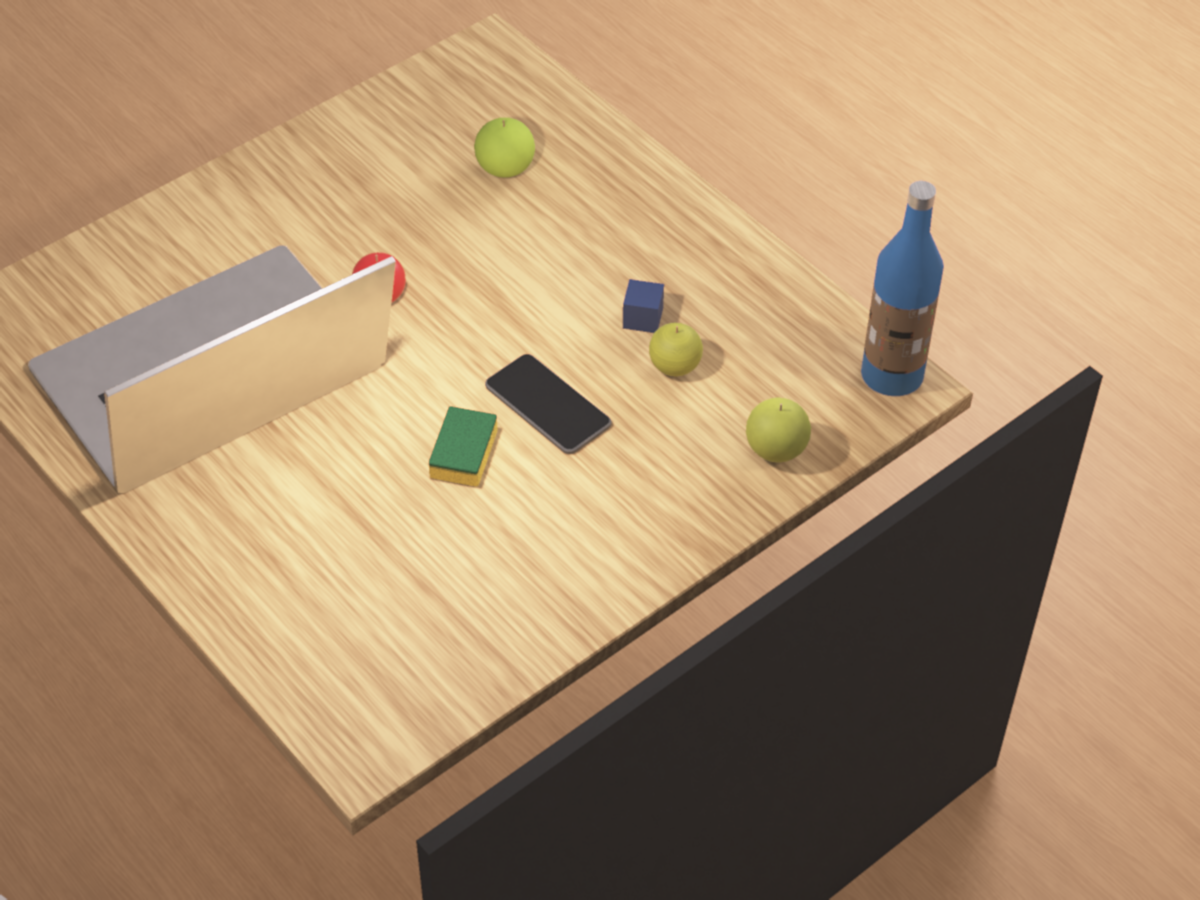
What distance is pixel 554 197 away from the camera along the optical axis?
2857 millimetres

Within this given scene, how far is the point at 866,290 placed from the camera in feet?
12.023

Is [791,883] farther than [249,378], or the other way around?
[791,883]

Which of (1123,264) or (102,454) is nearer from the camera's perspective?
(102,454)

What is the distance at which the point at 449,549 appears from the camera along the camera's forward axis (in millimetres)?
2490

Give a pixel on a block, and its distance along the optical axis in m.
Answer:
[643,306], 2.674 m

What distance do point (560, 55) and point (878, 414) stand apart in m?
1.620

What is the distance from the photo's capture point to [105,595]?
3.253 metres

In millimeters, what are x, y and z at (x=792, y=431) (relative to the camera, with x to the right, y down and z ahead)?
(220, -21, 2527)

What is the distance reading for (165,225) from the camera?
2.819 meters

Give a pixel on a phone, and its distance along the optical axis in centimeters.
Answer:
(548,403), 262.0 centimeters

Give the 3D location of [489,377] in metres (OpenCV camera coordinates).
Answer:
(-0.132, -0.087, 2.646)

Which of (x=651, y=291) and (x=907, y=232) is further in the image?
(x=651, y=291)

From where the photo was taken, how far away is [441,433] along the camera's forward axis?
256.2cm

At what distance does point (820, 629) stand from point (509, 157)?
0.815m

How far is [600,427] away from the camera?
102.24 inches

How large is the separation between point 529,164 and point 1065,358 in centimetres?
112.2

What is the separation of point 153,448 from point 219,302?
0.289 meters

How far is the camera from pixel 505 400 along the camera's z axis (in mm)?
2623
